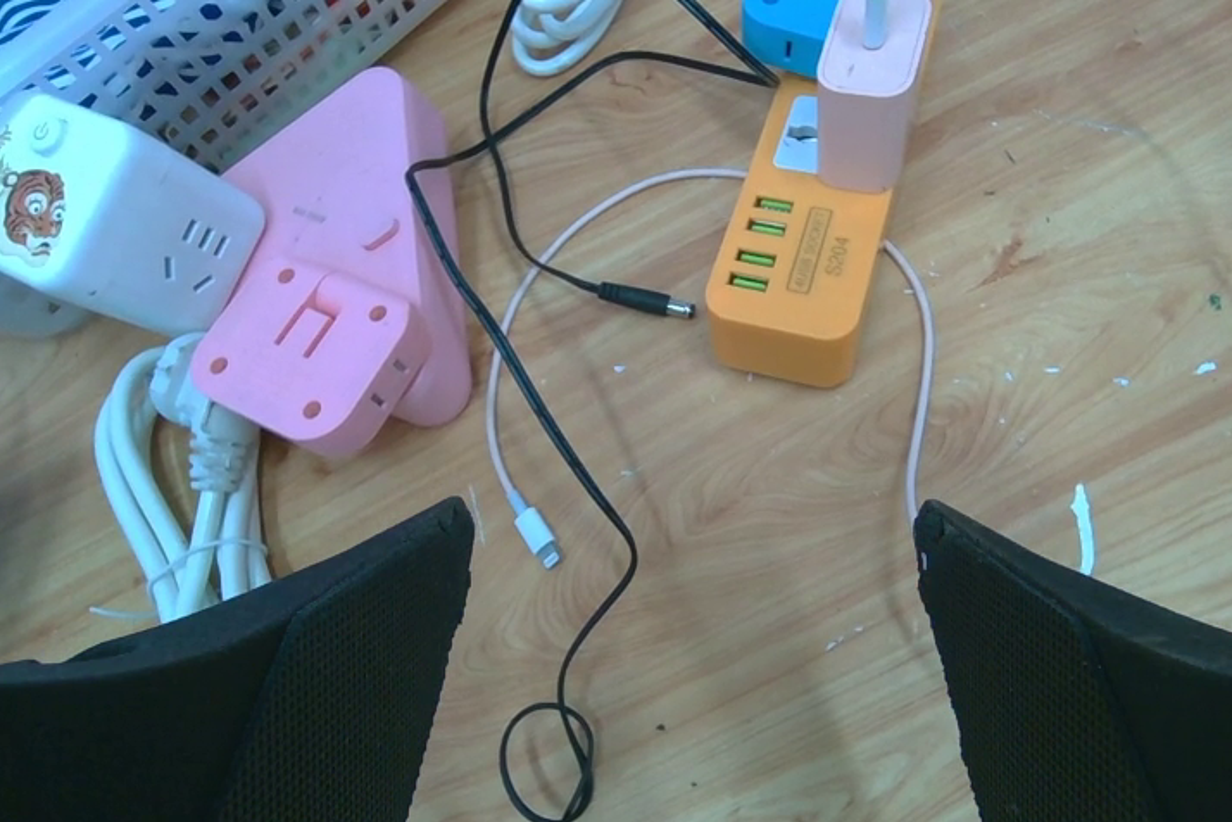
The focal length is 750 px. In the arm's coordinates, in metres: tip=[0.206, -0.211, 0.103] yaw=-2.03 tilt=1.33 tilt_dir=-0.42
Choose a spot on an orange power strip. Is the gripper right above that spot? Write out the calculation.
Orange power strip: pixel (789, 284)
Going straight down, the gripper lands at: (737, 610)
Error right in the picture ≈ 0.022 m
Error up in the picture ≈ 0.091 m
Picture right, in the arm's axes = (cos(yaw), sin(yaw)) = (cos(-2.03), sin(-2.03)) = (-0.443, -0.896)
Picture up, in the arm's axes = (-sin(yaw), cos(yaw)) = (0.896, -0.443)
Move = error right * picture right + error up * picture up = 0.022 * (-0.443, -0.896) + 0.091 * (0.896, -0.443) = (0.072, -0.060) m
Goal = tip + move = (0.206, -0.211) + (0.072, -0.060) = (0.278, -0.271) m
Length of the move = sqrt(0.072^2 + (-0.060)^2) = 0.094 m
Lined up (within 0.02 m)? 0.094 >= 0.02, so no
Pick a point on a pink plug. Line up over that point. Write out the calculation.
Pink plug: pixel (870, 68)
Going straight down, the gripper lands at: (737, 610)
Error right in the picture ≈ 0.048 m
Error up in the picture ≈ 0.132 m
Picture right, in the arm's axes = (cos(yaw), sin(yaw)) = (cos(-2.03), sin(-2.03)) = (-0.443, -0.896)
Picture up, in the arm's axes = (-sin(yaw), cos(yaw)) = (0.896, -0.443)
Move = error right * picture right + error up * picture up = 0.048 * (-0.443, -0.896) + 0.132 * (0.896, -0.443) = (0.097, -0.101) m
Goal = tip + move = (0.206, -0.211) + (0.097, -0.101) = (0.303, -0.312) m
Length of the move = sqrt(0.097^2 + (-0.101)^2) = 0.140 m
Lined up before the move (within 0.02 m)? 0.140 >= 0.02, so no
